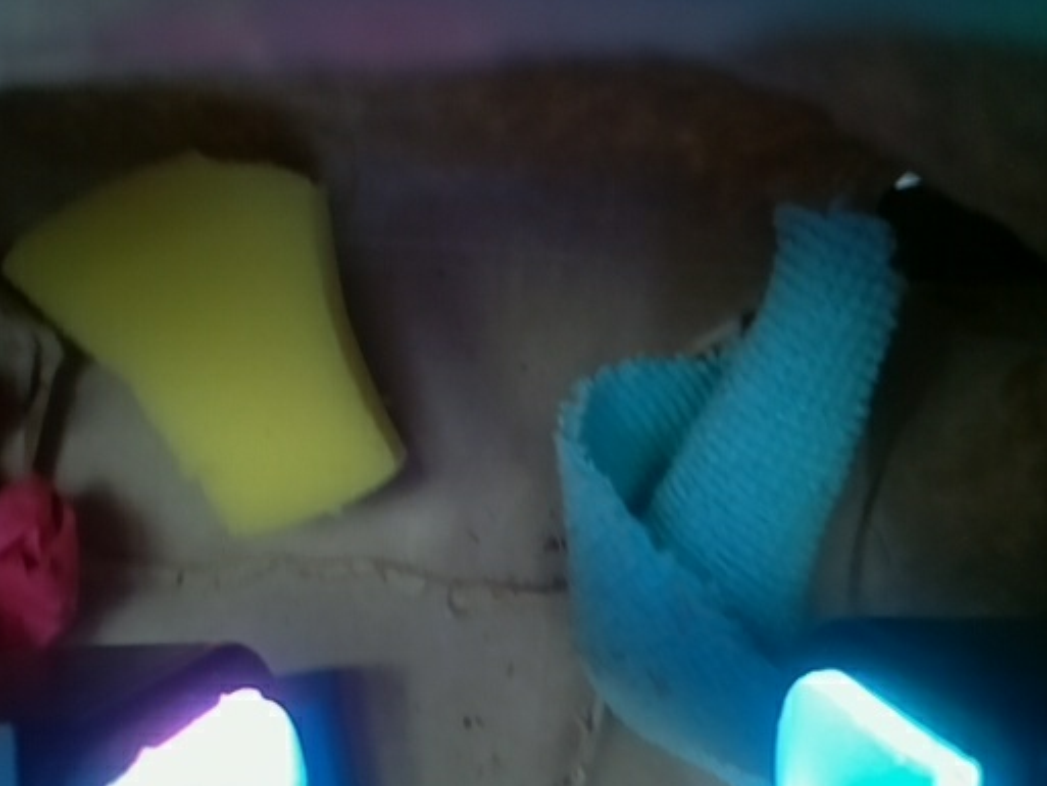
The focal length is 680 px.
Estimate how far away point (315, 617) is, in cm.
12.3
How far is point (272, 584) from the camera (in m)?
0.122
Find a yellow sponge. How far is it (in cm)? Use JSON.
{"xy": [213, 335], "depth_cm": 9.4}
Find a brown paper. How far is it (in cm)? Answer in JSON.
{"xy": [21, 368], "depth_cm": 10.8}
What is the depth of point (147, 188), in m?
0.092
